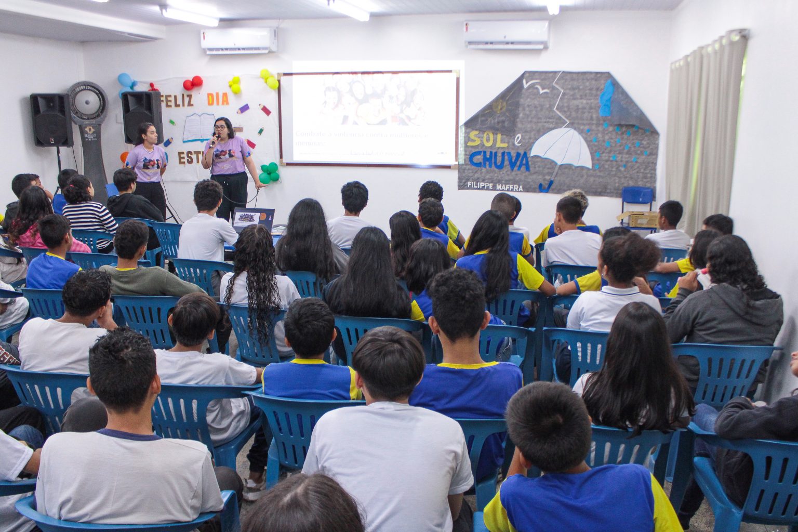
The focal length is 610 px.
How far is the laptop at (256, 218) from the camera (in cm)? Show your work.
Edge pixels: (232, 220), (273, 220)
Real size ≈ 37.7 cm
Apparent size = 273 - 232 = 41 px
Distance = focal length * real size / apparent size = 610 * 37.7 / 41 = 560.9 cm
